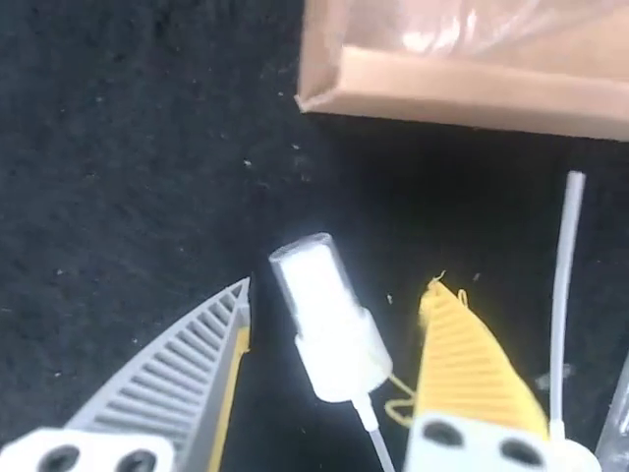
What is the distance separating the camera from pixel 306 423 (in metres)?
0.142

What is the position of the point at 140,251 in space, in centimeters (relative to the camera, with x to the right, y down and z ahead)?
(-4.6, 0.6, 12.8)

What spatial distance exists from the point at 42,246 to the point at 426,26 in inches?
4.94

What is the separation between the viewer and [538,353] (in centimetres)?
15.1

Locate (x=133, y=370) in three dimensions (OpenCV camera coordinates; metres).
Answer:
(-0.035, 0.029, 0.093)

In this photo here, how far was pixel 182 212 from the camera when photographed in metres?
0.128

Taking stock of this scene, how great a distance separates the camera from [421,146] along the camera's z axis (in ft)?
0.444

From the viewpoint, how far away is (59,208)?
0.404ft

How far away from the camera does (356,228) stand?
0.446 feet

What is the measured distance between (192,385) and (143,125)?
2.82 inches

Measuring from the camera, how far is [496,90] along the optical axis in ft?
0.271

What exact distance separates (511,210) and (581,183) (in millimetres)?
25

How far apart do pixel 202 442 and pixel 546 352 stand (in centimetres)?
12.2

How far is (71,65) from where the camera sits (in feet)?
0.388

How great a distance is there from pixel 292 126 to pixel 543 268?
0.307ft

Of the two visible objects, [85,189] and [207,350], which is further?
[85,189]

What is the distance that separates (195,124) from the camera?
12.5 cm

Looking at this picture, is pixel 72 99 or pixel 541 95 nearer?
pixel 541 95

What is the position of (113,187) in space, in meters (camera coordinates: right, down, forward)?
(-0.052, -0.012, 0.124)

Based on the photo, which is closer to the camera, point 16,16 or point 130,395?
point 130,395

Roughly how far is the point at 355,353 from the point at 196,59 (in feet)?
0.292

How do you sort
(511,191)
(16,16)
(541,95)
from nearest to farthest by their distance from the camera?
(541,95) → (16,16) → (511,191)

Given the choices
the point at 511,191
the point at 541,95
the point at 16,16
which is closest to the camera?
the point at 541,95
